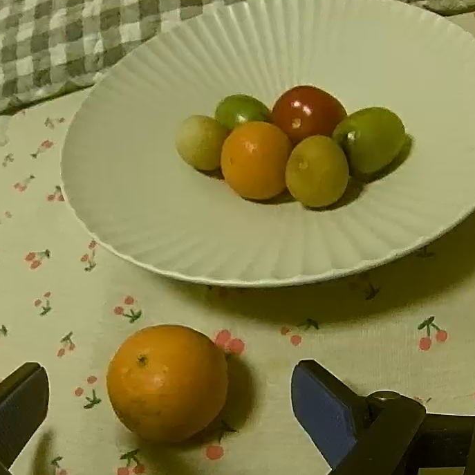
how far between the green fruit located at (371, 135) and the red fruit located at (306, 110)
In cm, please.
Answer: 3.2
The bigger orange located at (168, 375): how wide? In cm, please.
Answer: 4.0
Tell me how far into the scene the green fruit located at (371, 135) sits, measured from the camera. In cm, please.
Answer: 19.2
